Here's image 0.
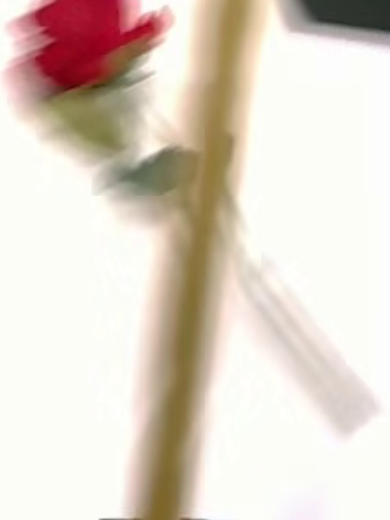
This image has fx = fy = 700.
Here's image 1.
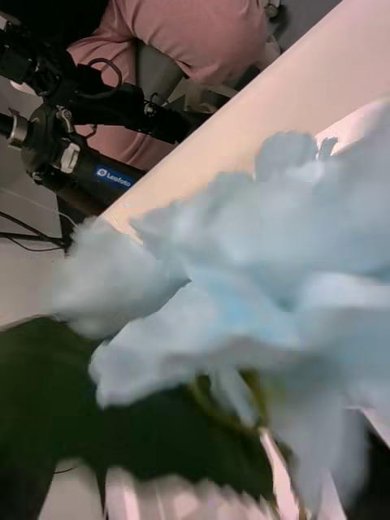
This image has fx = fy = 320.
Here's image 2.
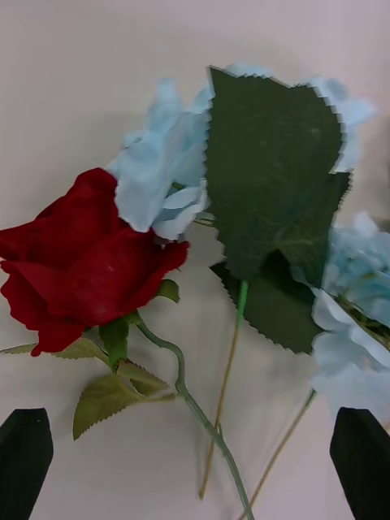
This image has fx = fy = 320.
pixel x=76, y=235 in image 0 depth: 0.377 meters
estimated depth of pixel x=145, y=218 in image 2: 0.137 meters
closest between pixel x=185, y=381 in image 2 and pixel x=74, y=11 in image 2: Pixel x=74, y=11 in image 2
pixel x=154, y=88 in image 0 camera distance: 0.437 meters
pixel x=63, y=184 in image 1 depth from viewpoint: 0.586 meters
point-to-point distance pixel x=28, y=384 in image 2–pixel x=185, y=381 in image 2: 0.105 meters
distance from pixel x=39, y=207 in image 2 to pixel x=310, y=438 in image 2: 0.315 meters
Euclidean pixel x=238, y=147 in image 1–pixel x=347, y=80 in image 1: 0.107 meters
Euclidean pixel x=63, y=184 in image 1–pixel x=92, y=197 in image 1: 0.065 meters
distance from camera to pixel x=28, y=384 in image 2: 0.189 meters
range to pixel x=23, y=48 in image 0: 0.403 meters
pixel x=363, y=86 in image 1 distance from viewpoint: 0.244 meters
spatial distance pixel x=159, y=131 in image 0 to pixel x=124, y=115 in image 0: 0.024 meters
